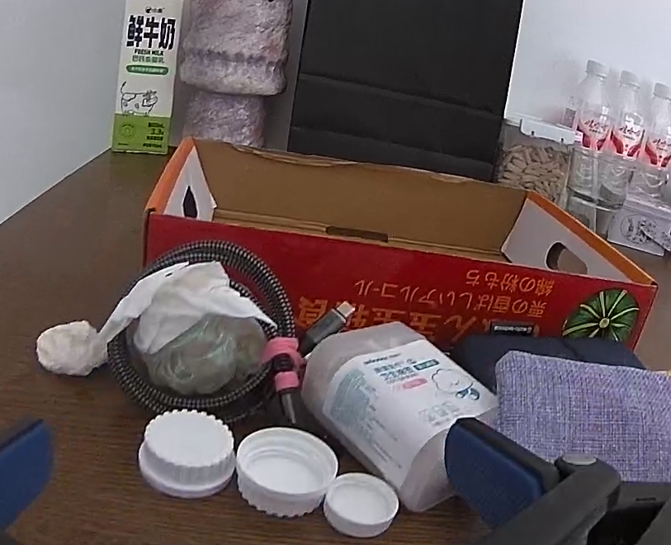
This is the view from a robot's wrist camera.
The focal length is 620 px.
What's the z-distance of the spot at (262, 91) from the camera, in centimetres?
~70.4 centimetres

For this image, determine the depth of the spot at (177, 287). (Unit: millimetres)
~255 millimetres

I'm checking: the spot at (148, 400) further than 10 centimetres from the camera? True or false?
true

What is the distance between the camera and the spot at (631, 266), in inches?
~16.0 inches

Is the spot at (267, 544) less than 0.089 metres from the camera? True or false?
false

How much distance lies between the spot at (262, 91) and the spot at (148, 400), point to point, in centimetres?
~51.5 centimetres

